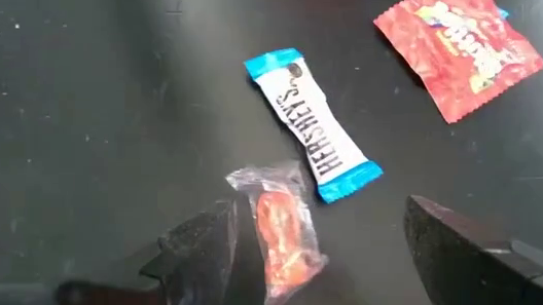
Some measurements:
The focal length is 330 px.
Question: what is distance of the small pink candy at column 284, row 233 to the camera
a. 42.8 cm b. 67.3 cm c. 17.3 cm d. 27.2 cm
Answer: c

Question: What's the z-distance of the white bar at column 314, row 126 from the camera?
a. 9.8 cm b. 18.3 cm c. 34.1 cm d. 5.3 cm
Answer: b

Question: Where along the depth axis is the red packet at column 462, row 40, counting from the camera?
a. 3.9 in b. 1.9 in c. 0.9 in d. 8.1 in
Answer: d

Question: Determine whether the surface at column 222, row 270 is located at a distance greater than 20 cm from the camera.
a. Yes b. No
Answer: b

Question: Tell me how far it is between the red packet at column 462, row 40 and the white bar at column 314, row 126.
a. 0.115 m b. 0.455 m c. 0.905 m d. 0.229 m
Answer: a

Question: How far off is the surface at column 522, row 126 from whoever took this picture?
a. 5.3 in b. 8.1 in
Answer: b

